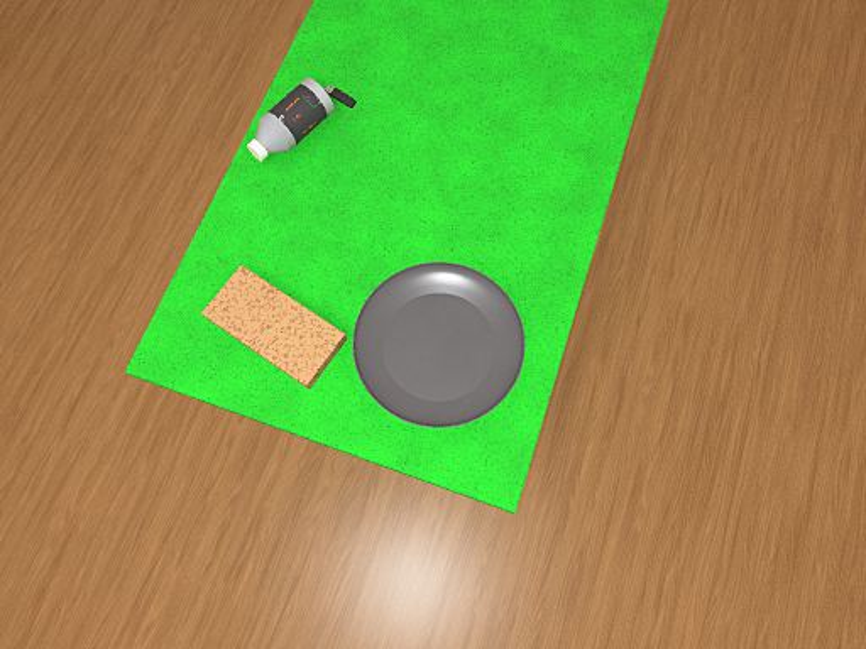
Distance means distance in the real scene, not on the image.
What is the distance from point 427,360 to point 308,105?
approximately 410 mm
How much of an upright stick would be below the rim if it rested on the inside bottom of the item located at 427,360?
approximately 20 mm
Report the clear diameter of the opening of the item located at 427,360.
approximately 226 mm
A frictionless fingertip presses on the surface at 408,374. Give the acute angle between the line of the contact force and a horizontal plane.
approximately 90°
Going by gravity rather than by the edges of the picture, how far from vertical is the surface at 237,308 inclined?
approximately 90°
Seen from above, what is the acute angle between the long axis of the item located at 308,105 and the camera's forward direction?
approximately 43°
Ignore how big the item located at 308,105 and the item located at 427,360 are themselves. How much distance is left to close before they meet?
approximately 252 mm
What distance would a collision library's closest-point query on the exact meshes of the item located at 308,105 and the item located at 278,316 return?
approximately 165 mm
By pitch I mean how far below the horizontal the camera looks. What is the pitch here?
approximately 72°
